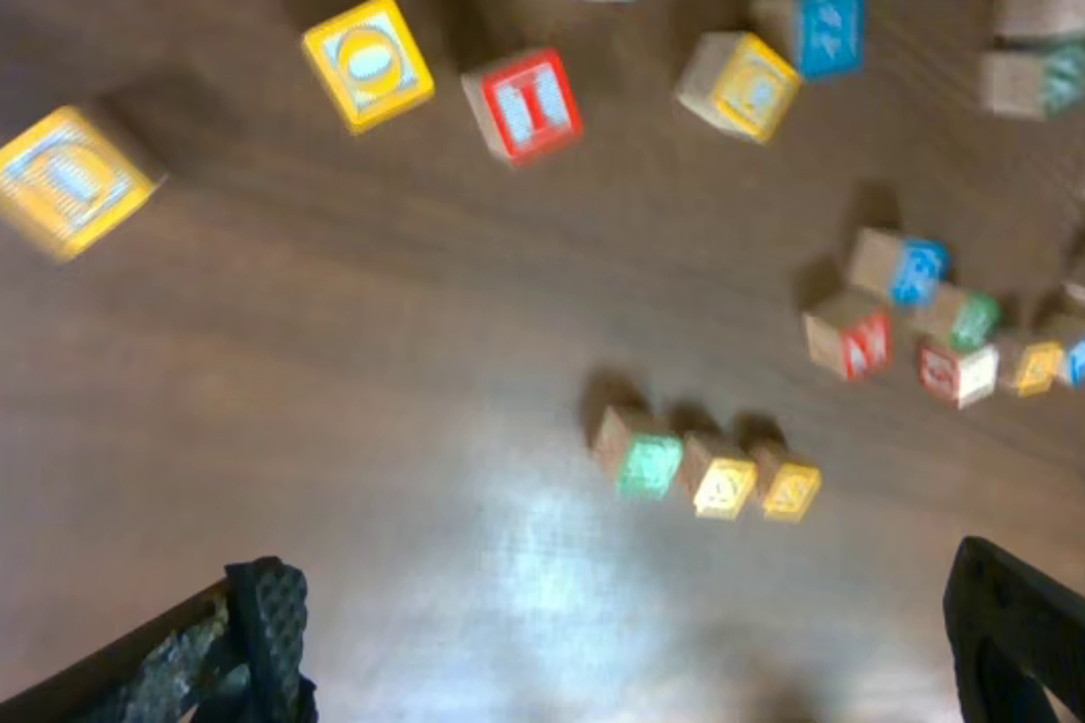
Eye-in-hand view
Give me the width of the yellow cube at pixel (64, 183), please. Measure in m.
0.035 meters
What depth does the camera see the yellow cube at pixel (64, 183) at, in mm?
178 millimeters
